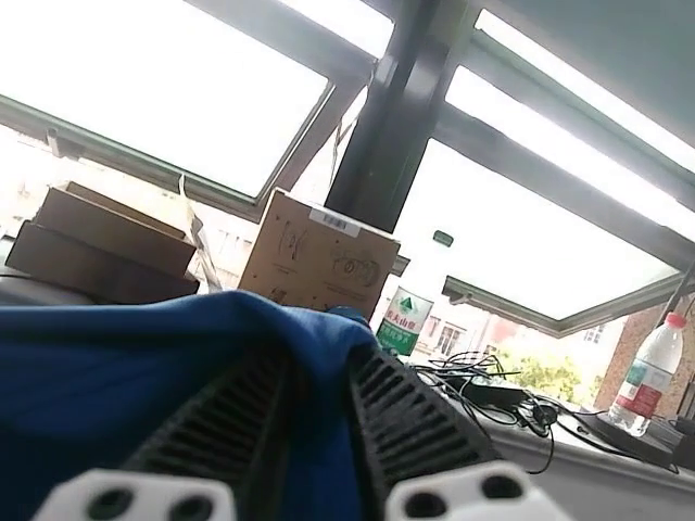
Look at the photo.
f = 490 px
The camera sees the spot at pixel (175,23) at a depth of 68.6 cm.
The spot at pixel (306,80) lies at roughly 72.8 cm from the camera.
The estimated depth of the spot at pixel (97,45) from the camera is 73.0 cm.
